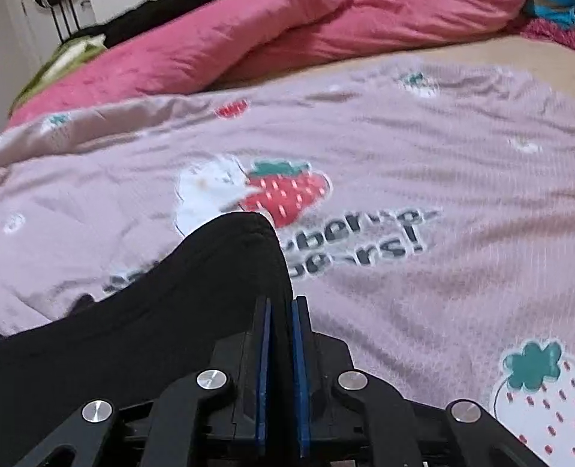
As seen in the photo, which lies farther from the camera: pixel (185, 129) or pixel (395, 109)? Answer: pixel (185, 129)
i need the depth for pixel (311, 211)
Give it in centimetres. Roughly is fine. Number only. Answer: 29
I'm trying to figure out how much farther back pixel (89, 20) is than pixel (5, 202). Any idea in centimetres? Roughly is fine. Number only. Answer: 187
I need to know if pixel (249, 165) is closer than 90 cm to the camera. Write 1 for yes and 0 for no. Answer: 1
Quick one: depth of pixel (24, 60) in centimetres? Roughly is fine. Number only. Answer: 234
